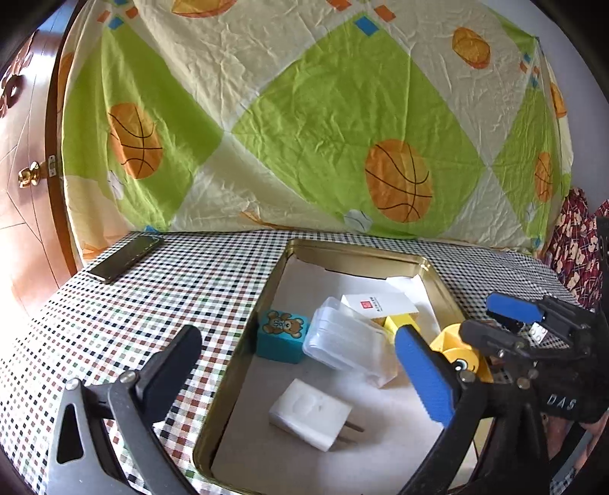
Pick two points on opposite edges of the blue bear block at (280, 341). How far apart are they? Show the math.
Physical size: about 4.3 cm
Edge pixels: (277, 361), (286, 312)
Size in the image = sqrt((286 - 277)^2 + (361 - 312)^2) = 50 px
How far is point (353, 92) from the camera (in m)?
0.308
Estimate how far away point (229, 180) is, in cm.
39.6
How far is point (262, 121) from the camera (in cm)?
33.3
